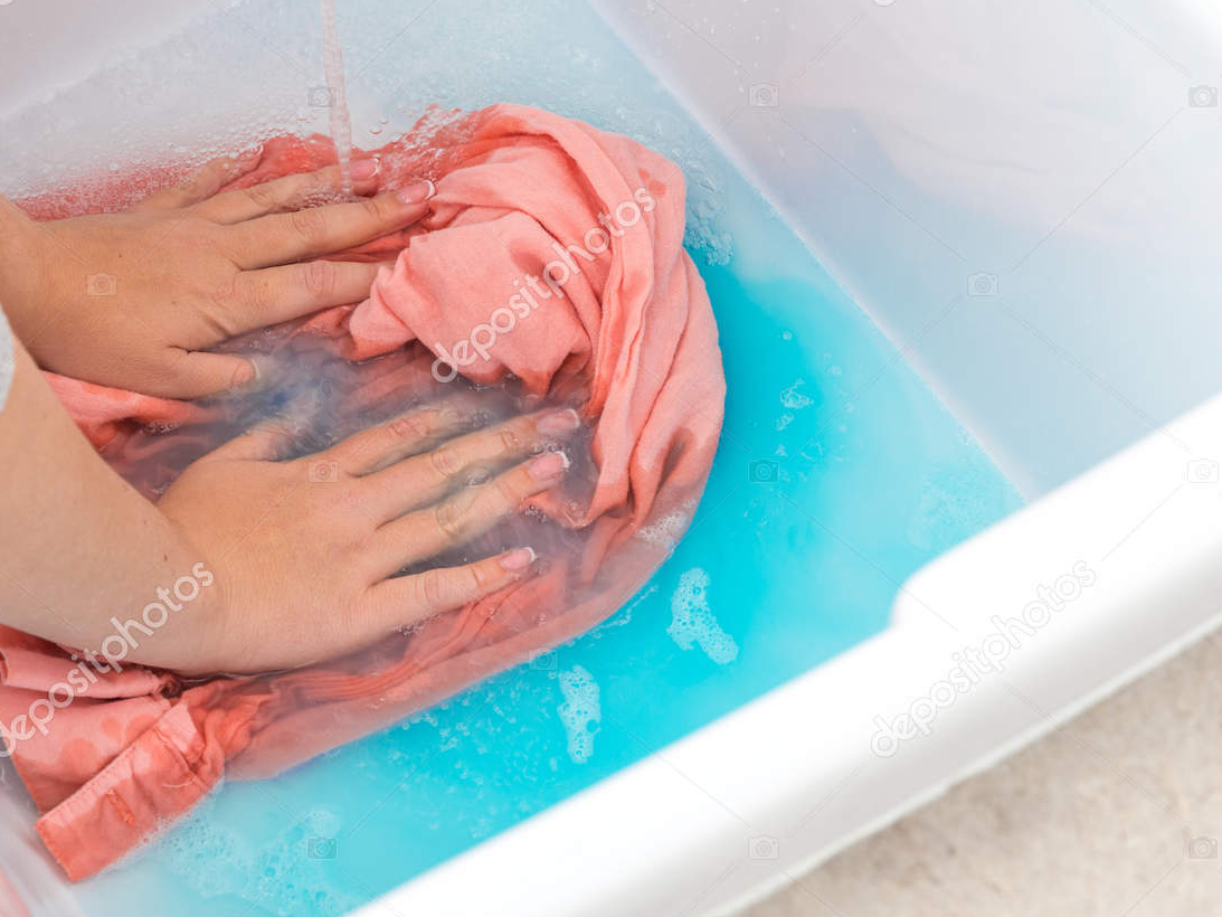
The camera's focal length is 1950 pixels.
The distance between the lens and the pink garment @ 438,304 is 797 millimetres.
